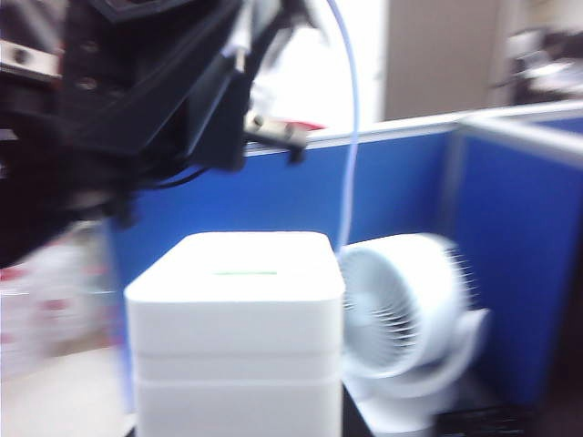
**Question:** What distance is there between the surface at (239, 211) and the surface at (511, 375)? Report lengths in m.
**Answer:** 0.493 m

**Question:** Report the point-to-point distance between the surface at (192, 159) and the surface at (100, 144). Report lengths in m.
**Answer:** 0.037 m

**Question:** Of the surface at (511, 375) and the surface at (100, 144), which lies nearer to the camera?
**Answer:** The surface at (100, 144)

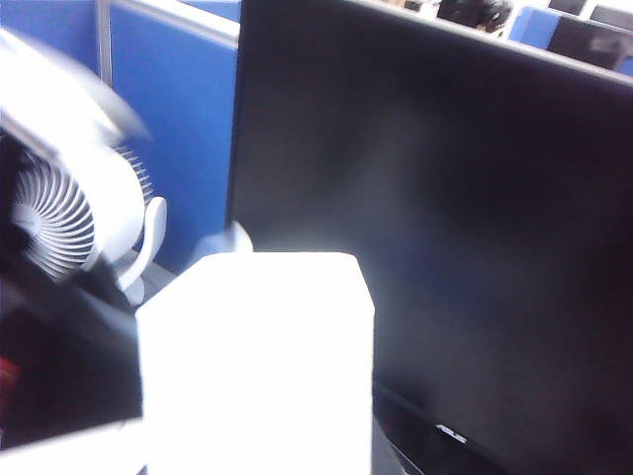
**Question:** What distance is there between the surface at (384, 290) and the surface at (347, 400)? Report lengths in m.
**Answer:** 0.358 m

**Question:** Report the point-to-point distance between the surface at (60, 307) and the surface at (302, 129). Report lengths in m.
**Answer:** 0.276 m

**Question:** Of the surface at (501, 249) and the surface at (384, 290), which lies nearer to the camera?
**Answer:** The surface at (501, 249)

